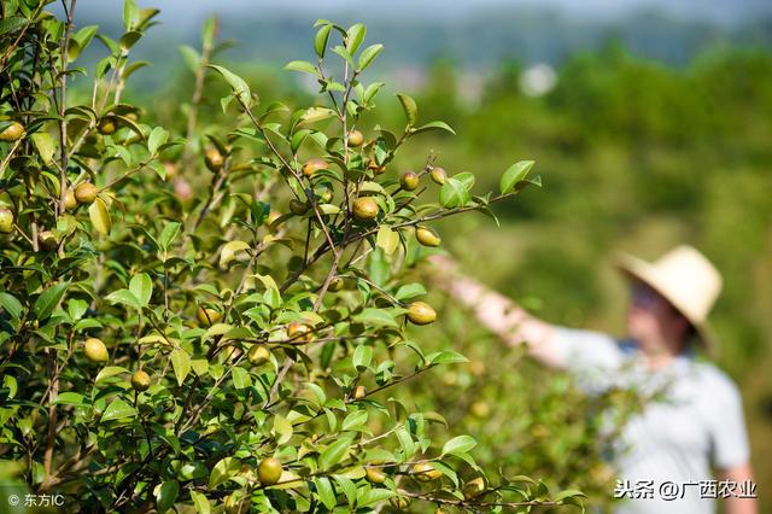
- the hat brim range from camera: 2.94 meters
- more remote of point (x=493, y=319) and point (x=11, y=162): point (x=493, y=319)
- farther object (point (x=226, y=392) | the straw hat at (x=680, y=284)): the straw hat at (x=680, y=284)
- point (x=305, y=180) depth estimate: 1.69 meters
